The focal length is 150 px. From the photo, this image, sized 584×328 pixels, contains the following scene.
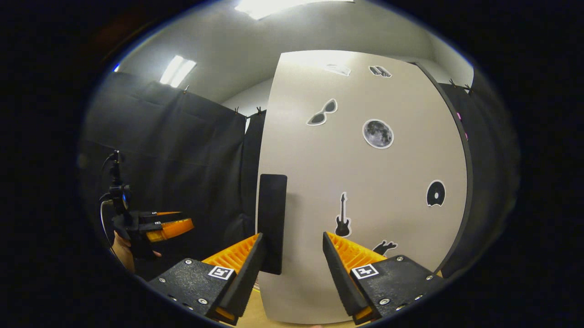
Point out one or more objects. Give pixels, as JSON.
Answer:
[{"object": "guitar", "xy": [342, 222]}, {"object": "door", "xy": [365, 182]}, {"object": "disc", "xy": [435, 193]}, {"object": "moon", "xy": [378, 134]}]

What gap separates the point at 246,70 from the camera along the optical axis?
1.814m

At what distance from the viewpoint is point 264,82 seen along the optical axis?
2148 mm

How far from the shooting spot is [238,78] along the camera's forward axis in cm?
197.0

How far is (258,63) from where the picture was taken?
66.38 inches

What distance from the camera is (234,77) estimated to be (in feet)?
6.298

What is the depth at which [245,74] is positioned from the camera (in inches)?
75.10

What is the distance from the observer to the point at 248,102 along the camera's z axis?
87.36 inches

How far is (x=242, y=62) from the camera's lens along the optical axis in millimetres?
1593
